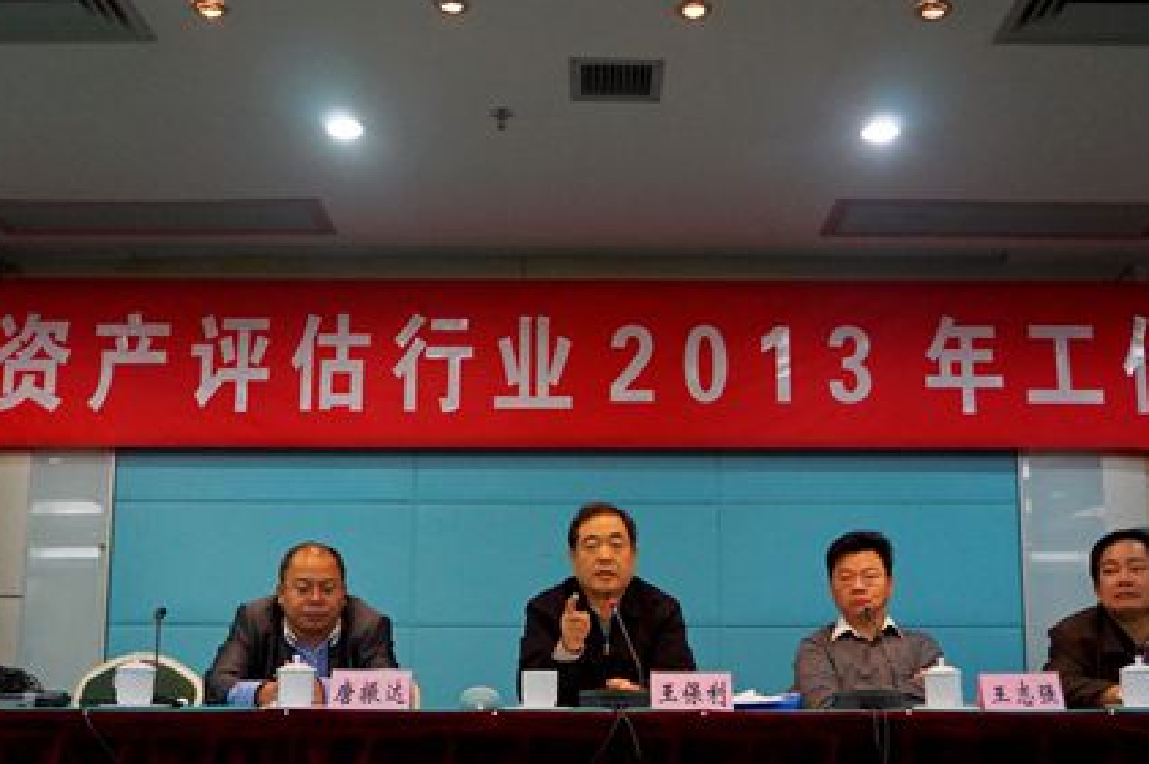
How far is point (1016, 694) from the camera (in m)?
2.96
